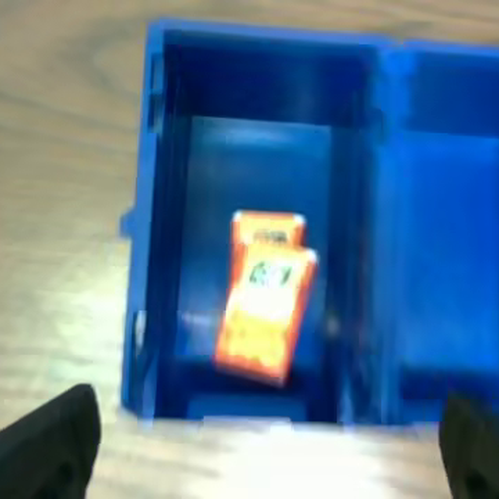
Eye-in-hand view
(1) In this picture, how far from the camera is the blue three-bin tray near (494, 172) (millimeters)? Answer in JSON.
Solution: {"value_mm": 271}
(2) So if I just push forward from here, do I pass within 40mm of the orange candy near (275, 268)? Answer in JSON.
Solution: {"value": true}
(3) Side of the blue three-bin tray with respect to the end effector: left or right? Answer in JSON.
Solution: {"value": "right"}
